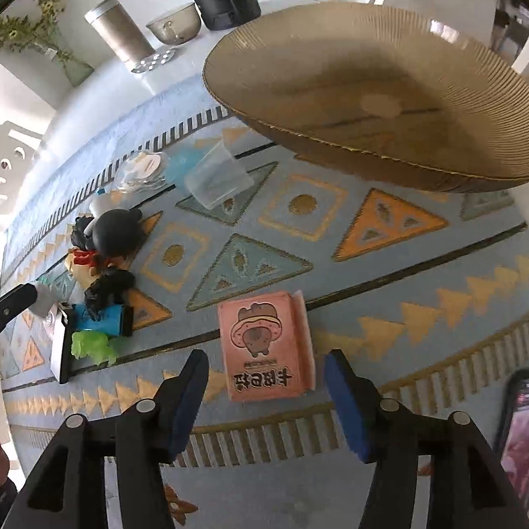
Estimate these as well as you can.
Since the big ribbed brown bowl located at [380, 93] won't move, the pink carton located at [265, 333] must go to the right in the image to meet it.
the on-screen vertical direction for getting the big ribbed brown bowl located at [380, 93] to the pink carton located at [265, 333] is down
